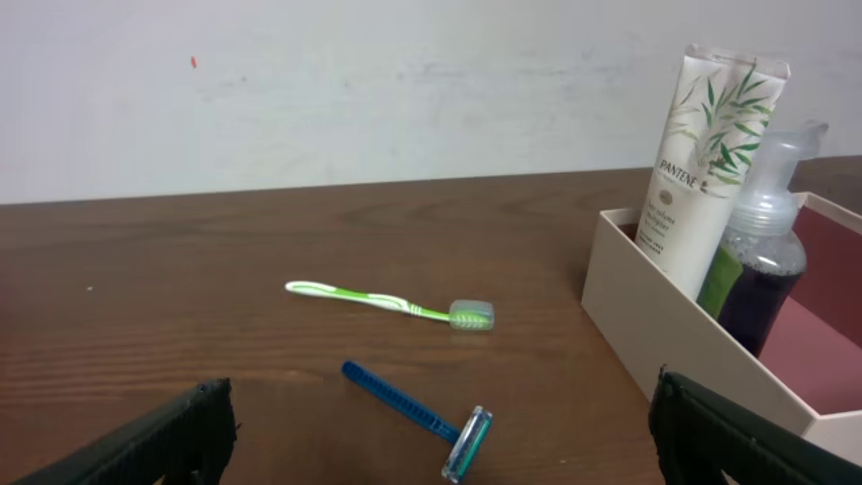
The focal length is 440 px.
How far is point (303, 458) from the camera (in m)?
0.26
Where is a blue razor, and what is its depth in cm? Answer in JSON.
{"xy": [465, 439], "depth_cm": 25.8}
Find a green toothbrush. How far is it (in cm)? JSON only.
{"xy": [472, 314], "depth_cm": 35.5}
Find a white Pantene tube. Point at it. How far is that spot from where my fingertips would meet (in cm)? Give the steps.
Where the fingertips would meet: at (429, 398), depth ≈ 9.5 cm
White Pantene tube: at (732, 82), depth ≈ 23.4 cm
Ahead = object depth - fingertip depth = 23.4 - 9.5 = 13.9 cm
Right of the fingertips ≈ 16.2 cm
Down from the fingertips ≈ -12.1 cm
Distance = √(ahead² + right² + down²) = √(13.9² + 16.2² + (-12.1)²) = 24.5 cm
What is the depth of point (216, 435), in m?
0.09
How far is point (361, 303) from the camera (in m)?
0.39
